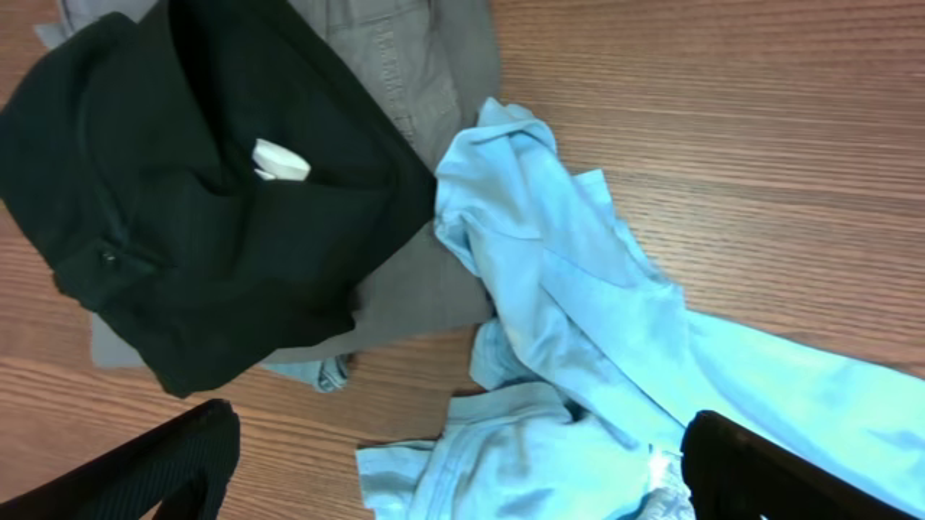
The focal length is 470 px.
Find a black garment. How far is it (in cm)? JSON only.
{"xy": [217, 259], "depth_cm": 25.4}
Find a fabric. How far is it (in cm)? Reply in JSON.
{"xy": [596, 332], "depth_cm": 30.3}
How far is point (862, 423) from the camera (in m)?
0.301
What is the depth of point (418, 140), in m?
0.272
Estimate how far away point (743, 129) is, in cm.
31.1
